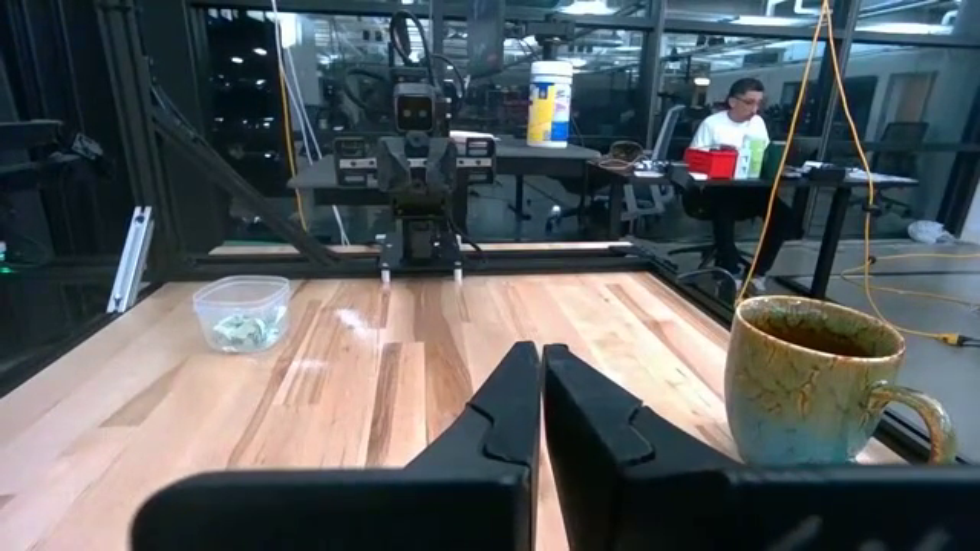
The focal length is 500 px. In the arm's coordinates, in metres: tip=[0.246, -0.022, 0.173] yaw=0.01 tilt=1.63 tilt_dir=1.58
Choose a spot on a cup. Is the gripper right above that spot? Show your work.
Cup: at (815, 354)
Where the gripper would land: below the picture
Gap right in the picture ≈ 0.182 m
Gap up in the picture ≈ 0.171 m
Picture right, in the arm's axes = (cos(yaw), sin(yaw)) = (cos(0.01), sin(0.01)) = (1.000, 0.010)
Picture up, in the arm's axes = (-sin(yaw), cos(yaw)) = (-0.010, 1.000)
Move = gap right × picture right + gap up × picture up = 0.182 × (1.000, 0.010) + 0.171 × (-0.010, 1.000) = (0.180, 0.173) m
Target = tip + move = (0.246, -0.022) + (0.180, 0.173) = (0.426, 0.151) m
Length of the move = √(0.180² + 0.173²) = 0.250 m
Lined up (within 0.02 m)? 0.250 ≥ 0.02, so no
